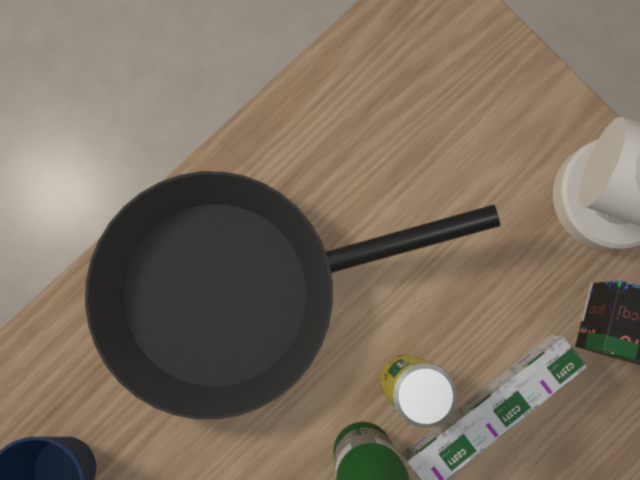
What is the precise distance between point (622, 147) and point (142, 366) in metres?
0.490

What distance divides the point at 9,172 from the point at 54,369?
83.6cm

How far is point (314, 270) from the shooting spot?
71.5 centimetres

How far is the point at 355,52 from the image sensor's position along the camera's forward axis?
761mm

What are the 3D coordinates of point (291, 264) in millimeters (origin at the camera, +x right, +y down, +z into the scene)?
(-29, 25, 736)

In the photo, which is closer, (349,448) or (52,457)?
(349,448)

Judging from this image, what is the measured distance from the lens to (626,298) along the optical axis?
664mm

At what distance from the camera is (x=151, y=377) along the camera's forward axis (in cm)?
70.9

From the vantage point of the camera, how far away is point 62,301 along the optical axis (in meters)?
0.735

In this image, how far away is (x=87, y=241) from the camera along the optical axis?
142.5 centimetres

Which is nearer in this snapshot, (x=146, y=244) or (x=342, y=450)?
(x=342, y=450)

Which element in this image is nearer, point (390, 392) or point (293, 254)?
point (390, 392)

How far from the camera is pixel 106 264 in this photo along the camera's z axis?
0.709 metres

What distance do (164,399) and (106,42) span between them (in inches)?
39.16

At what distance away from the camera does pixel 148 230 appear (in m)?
0.735

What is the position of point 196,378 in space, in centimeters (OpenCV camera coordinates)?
(-12.5, 14.0, 72.4)

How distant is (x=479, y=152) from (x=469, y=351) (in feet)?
0.680
